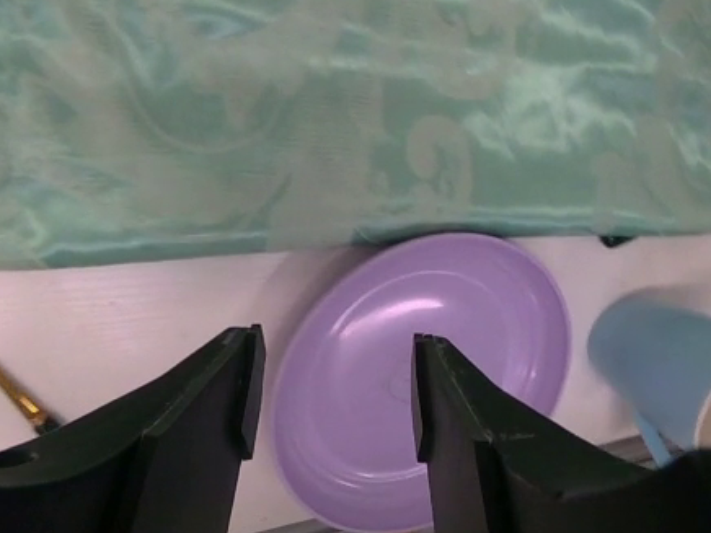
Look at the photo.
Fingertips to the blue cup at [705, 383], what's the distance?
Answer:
Around 29.3 cm to the blue cup at [705, 383].
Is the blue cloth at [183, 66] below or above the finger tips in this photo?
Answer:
In the photo, the blue cloth at [183, 66] is above the finger tips.
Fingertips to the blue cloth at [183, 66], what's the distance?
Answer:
Around 18.4 cm to the blue cloth at [183, 66].
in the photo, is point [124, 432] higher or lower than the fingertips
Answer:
Point [124, 432] is lower in the photo.
